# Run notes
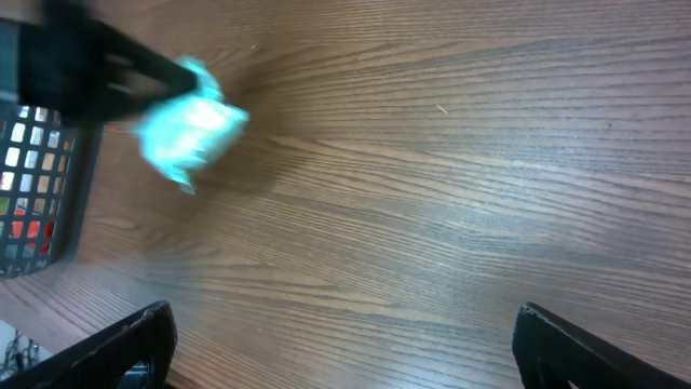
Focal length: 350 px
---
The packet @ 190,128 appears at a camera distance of 30.3 cm.
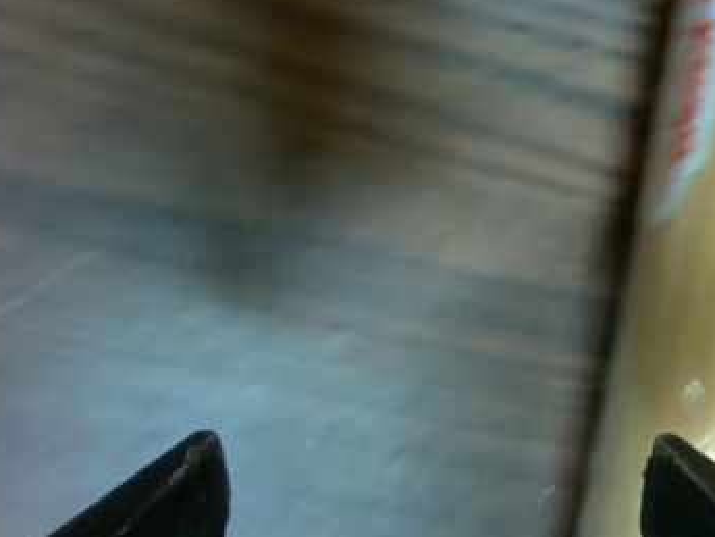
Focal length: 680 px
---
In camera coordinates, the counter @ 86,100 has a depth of 11.1 cm.
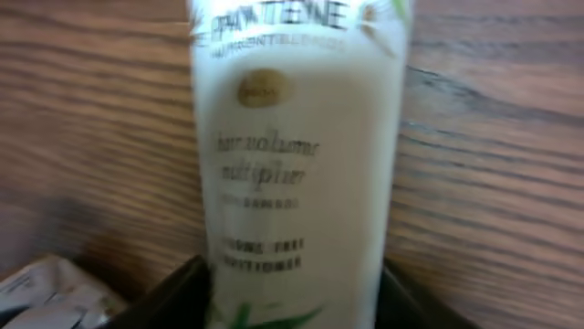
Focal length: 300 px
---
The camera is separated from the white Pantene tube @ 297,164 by 7.1 cm.
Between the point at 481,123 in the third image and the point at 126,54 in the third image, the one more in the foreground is the point at 481,123 in the third image.
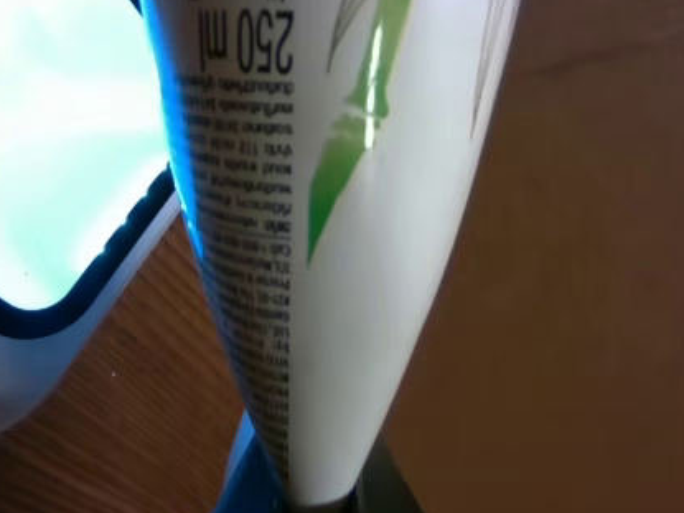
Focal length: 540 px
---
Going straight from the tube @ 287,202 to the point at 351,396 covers 2.5 cm.
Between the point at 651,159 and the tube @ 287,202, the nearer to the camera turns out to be the tube @ 287,202.
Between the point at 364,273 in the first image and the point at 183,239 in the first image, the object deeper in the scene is the point at 183,239 in the first image.
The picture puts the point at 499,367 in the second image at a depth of 13.1 cm.
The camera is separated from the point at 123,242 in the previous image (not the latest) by 11.8 cm.
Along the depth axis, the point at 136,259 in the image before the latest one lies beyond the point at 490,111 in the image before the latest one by 3.2 cm.
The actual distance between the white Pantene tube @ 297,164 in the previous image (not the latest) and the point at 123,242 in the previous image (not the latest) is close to 8.8 cm.
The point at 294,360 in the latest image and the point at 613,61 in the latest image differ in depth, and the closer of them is the point at 294,360 in the latest image.
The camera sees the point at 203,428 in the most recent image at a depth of 25.0 cm.
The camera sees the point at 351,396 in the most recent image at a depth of 6.6 cm.
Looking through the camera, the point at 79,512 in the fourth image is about 18.7 cm away.
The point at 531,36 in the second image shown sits 10.6 cm from the camera.
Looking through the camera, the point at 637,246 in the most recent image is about 24.2 cm away.
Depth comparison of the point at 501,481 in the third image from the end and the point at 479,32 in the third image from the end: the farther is the point at 501,481 in the third image from the end.
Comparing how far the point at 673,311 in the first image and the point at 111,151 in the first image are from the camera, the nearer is the point at 673,311 in the first image.
